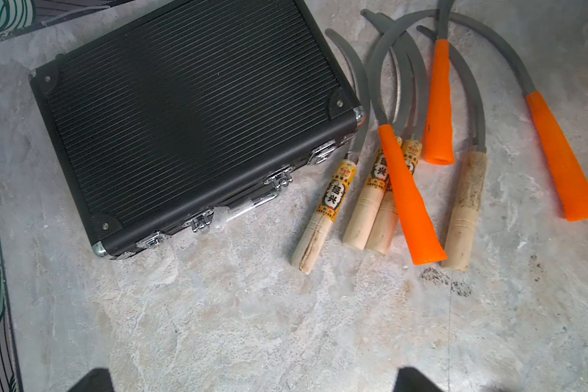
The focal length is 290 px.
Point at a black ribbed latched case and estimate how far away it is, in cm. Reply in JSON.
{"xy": [198, 101], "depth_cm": 29.2}
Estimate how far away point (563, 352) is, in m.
0.306
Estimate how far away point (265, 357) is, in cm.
31.6
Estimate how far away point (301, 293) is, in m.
0.324
